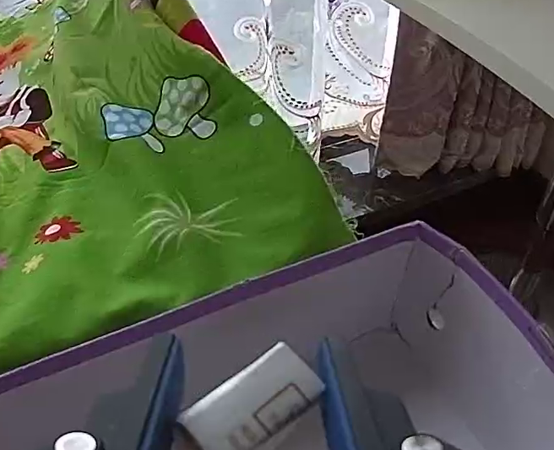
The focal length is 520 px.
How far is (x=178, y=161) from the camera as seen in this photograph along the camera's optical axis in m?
0.374

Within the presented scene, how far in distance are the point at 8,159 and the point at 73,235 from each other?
132 mm

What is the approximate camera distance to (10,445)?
265mm

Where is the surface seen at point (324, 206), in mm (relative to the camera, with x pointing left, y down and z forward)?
(-32, -12, 345)

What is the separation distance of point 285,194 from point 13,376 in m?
0.205

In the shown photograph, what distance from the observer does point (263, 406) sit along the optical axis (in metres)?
0.109

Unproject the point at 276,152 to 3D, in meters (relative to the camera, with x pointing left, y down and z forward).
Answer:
(0.000, -0.050, 0.358)

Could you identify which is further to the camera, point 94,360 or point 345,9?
point 345,9

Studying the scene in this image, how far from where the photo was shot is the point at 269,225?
33.5 centimetres

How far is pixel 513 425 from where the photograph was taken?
0.963ft

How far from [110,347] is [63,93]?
0.259m

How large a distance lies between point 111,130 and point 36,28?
255mm

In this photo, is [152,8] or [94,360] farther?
[152,8]

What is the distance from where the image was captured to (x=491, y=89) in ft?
3.232

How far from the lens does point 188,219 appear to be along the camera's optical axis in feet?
1.083

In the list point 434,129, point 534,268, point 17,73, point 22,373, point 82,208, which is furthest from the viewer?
point 434,129

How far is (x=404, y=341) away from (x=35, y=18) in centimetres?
52.1

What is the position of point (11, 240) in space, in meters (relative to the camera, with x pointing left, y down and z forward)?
(0.187, 0.011, 0.333)

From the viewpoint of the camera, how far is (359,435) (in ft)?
0.284

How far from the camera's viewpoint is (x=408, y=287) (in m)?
0.363

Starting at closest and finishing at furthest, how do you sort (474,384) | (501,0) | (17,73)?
(474,384)
(501,0)
(17,73)

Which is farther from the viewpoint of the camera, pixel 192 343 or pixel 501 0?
pixel 501 0

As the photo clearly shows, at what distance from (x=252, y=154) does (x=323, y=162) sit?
0.794m
